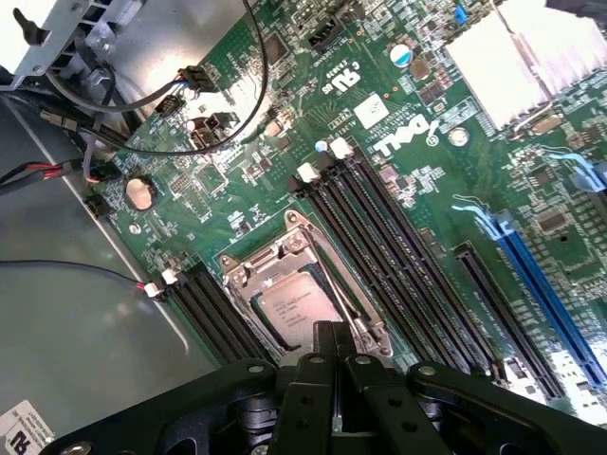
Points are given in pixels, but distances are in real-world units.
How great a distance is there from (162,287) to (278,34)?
0.164 m

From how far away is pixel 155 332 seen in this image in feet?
0.817

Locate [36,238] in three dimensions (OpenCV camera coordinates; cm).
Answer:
(-15.7, 0.4, 21.7)

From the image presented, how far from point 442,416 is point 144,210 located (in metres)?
0.209

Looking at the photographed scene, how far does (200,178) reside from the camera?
0.224 m

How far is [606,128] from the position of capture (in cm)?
15.2

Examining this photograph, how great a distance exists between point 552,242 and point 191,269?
197mm

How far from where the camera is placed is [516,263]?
17.0 centimetres

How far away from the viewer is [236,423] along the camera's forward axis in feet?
0.328

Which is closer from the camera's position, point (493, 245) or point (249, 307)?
point (493, 245)

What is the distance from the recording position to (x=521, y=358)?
18.8cm

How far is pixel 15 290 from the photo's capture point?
0.644 feet

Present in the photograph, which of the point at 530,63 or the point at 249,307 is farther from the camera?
the point at 249,307

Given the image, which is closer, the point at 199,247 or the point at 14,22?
the point at 14,22

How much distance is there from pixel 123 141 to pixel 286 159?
0.121m

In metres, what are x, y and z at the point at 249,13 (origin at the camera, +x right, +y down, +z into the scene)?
(-0.026, -0.106, 0.180)

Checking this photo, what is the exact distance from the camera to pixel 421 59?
0.541 feet
